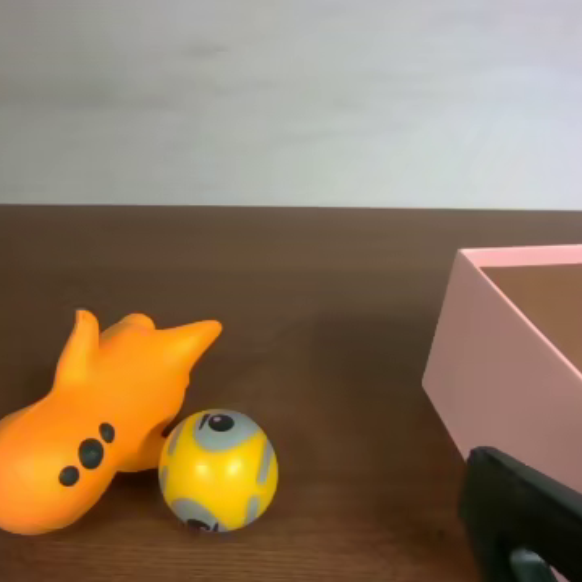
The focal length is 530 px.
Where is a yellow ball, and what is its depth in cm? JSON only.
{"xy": [217, 468], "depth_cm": 23.5}
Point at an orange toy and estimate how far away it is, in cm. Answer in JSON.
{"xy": [55, 451], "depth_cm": 23.8}
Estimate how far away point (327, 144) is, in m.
0.58
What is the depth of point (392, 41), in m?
0.52
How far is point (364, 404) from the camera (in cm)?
33.8
